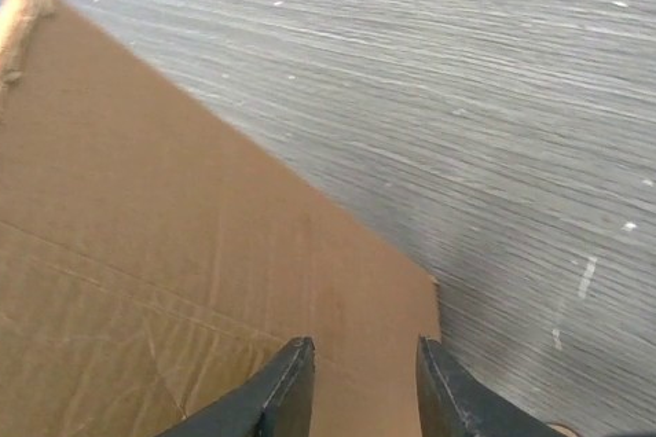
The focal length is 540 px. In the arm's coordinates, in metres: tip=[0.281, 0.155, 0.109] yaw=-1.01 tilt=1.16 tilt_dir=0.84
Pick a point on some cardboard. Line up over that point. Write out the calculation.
Cardboard: at (132, 254)
Spot straight below the gripper: (486, 361)
Error right in the picture ≈ -0.027 m
Error up in the picture ≈ 0.018 m
Picture right, in the arm's axes = (cos(yaw), sin(yaw)) = (cos(-1.01), sin(-1.01)) = (0.532, -0.847)
Picture up, in the arm's axes = (-sin(yaw), cos(yaw)) = (0.847, 0.532)
Move = error right × picture right + error up × picture up = -0.027 × (0.532, -0.847) + 0.018 × (0.847, 0.532) = (0.001, 0.032) m
Goal = tip + move = (0.281, 0.155) + (0.001, 0.032) = (0.282, 0.187) m
Length of the move = √(0.001² + 0.032²) = 0.032 m
Lined up before the move (within 0.02 m)? 0.032 ≥ 0.02, so no
